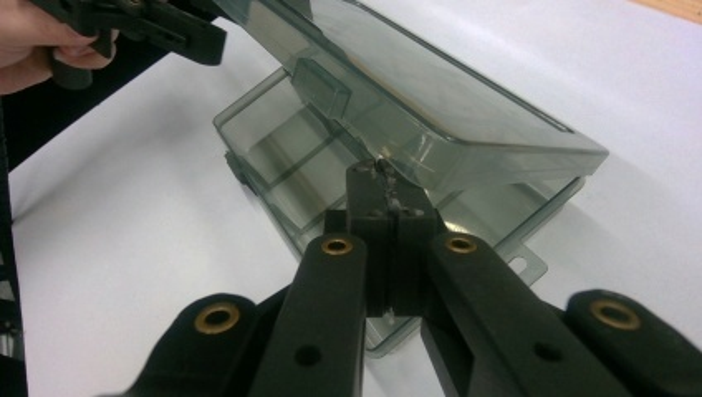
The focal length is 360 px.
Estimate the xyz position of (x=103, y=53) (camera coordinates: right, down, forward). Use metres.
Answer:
(-0.175, -0.102, 0.253)

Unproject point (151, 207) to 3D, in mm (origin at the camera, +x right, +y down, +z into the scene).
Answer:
(-165, 8, 298)

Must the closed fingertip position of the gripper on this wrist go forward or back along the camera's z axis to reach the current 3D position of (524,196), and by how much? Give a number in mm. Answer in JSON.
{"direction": "forward", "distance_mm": 95}

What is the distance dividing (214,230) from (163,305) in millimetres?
61

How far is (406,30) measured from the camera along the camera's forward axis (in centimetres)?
29.9

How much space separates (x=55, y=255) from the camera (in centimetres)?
30.9

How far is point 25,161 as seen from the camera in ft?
1.29

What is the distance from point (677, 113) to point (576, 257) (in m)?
0.11

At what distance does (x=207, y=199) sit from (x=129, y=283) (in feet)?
0.28

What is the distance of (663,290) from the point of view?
169 millimetres

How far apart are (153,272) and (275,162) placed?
0.12m

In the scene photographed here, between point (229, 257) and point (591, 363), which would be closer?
point (591, 363)

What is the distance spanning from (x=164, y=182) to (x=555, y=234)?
294 millimetres

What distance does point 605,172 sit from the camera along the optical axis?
0.20 metres

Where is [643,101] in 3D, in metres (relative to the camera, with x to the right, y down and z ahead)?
(0.175, -0.058, 0.213)

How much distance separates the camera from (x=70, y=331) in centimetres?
26.5

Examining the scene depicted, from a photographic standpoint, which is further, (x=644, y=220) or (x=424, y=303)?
(x=644, y=220)

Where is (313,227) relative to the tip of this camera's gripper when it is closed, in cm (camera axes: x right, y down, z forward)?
(-3.3, 1.3, 12.7)

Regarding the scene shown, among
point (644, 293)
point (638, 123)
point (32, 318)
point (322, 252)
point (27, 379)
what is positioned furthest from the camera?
point (32, 318)

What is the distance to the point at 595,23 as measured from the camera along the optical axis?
24.9cm

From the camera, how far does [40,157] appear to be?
388mm

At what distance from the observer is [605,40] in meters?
0.24

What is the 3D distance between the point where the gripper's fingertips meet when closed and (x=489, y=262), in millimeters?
45

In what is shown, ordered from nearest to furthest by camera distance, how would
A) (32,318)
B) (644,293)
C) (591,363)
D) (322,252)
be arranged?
(591,363), (322,252), (644,293), (32,318)

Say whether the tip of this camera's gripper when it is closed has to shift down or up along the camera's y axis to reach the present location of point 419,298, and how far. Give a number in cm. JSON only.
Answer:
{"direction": "down", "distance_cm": 1.7}

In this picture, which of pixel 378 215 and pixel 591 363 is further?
pixel 378 215

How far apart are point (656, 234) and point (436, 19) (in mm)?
221
